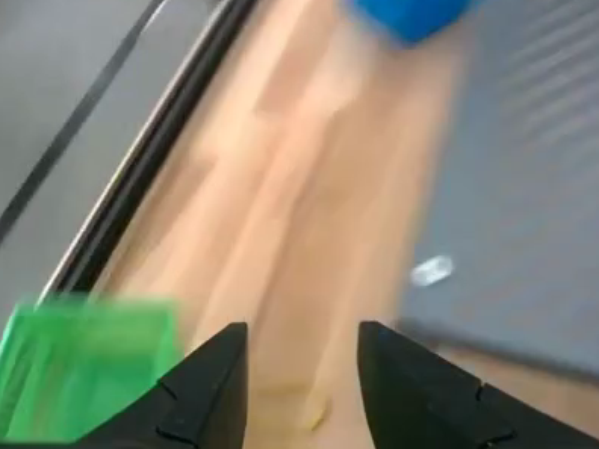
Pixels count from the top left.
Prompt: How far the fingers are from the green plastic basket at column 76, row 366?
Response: 275 millimetres.

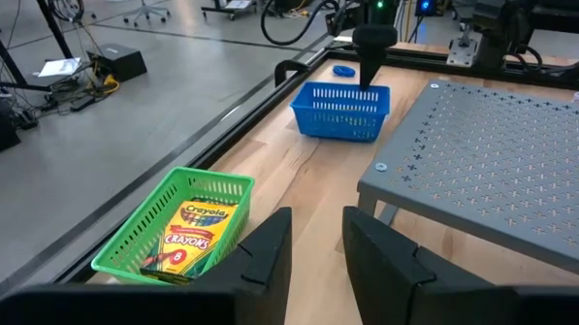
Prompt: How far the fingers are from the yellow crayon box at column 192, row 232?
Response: 272 millimetres.

